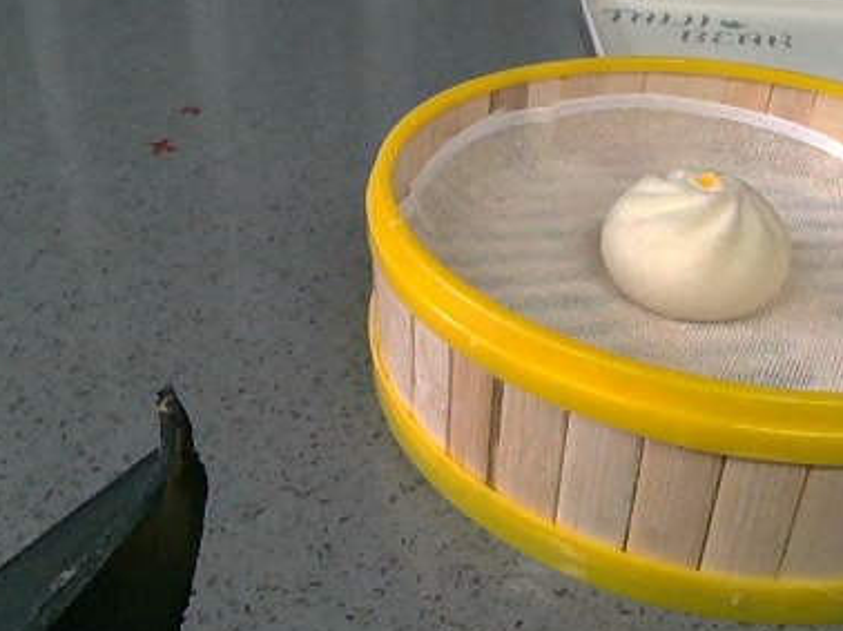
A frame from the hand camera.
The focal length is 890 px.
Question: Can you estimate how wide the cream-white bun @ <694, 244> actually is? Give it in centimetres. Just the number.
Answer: 5.7

